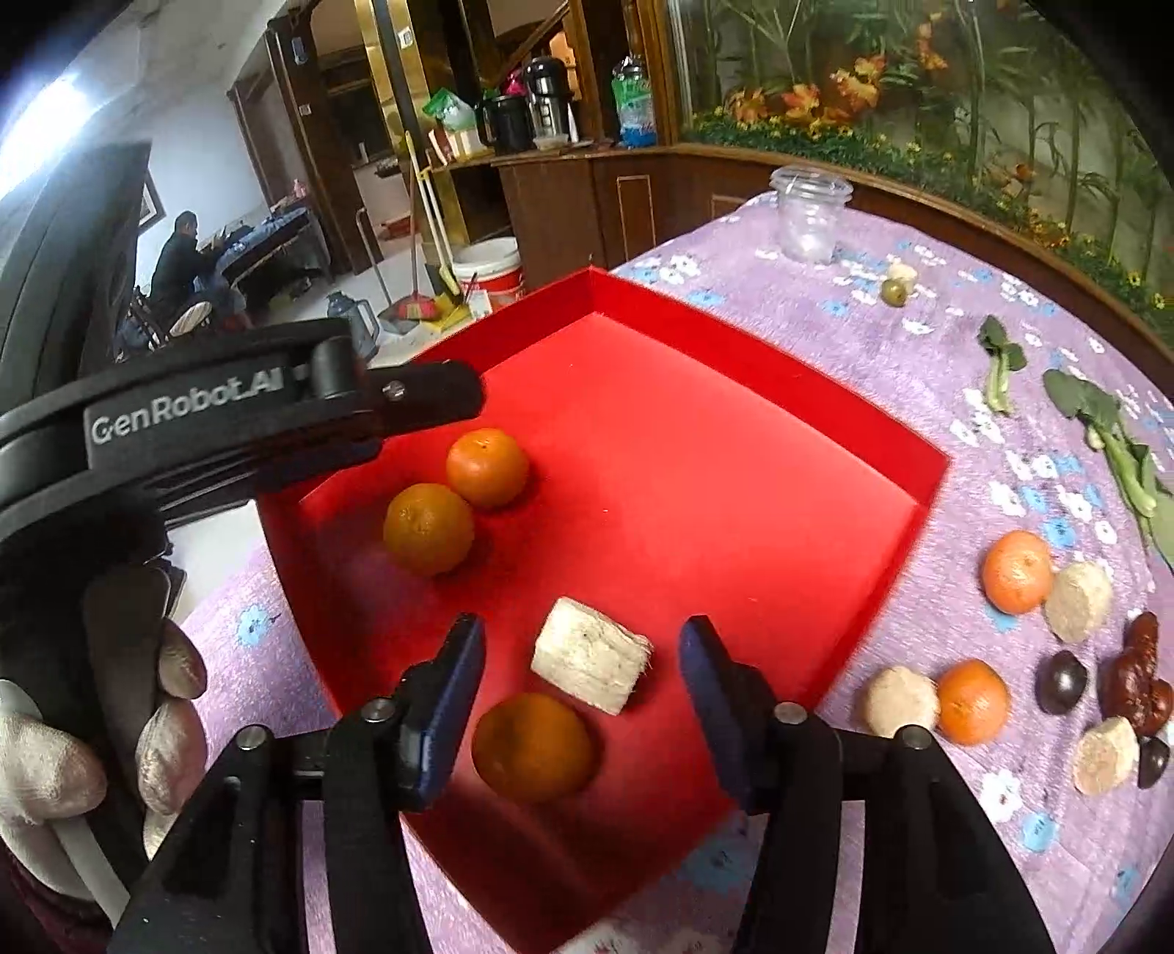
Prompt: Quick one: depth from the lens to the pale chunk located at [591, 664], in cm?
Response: 12.7 cm

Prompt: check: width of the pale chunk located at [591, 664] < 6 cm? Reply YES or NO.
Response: YES

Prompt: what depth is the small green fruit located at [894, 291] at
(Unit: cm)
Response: 27.1 cm

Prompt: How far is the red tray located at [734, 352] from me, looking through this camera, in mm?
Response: 213 mm

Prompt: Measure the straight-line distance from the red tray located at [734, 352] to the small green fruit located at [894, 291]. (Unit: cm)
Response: 21.0 cm

